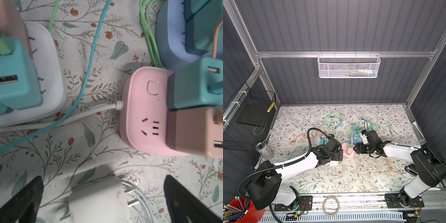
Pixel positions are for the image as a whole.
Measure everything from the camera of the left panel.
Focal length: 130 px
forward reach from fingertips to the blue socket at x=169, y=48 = 12.0 cm
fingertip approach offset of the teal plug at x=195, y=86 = 4.8 cm
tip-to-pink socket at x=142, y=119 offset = 4.7 cm to the right, 1.5 cm up, 6.4 cm forward
